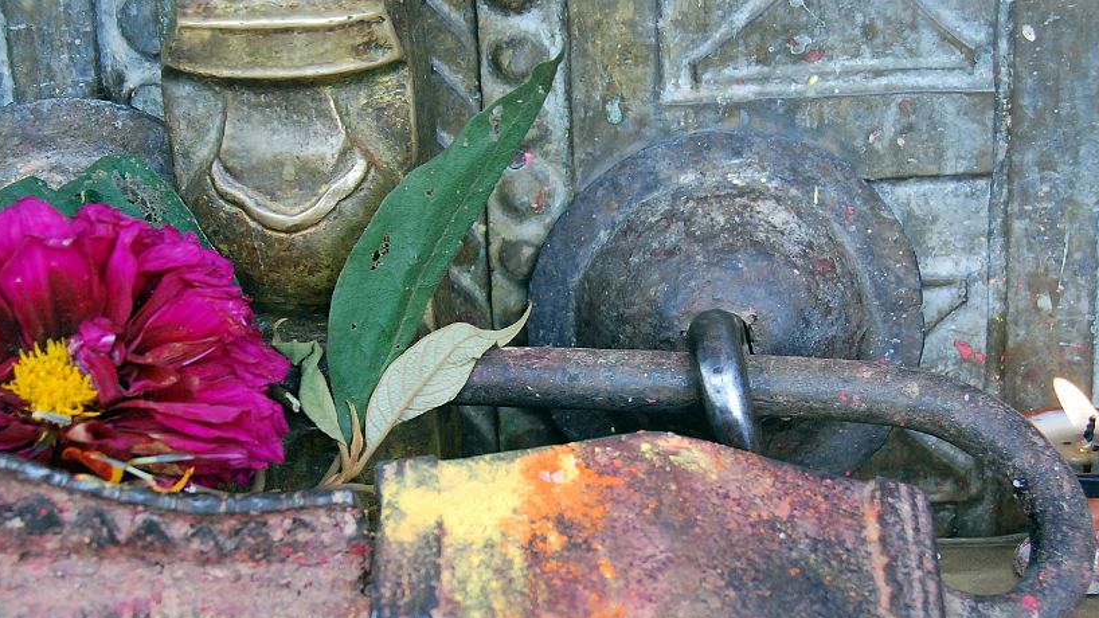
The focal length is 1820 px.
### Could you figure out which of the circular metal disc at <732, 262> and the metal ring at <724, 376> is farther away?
the circular metal disc

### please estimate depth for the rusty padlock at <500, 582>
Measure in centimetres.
32.5 cm

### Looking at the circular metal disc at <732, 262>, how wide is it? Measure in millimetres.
90 mm

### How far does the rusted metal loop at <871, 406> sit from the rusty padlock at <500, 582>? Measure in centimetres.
9.5 cm

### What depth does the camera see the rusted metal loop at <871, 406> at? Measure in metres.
0.372 m

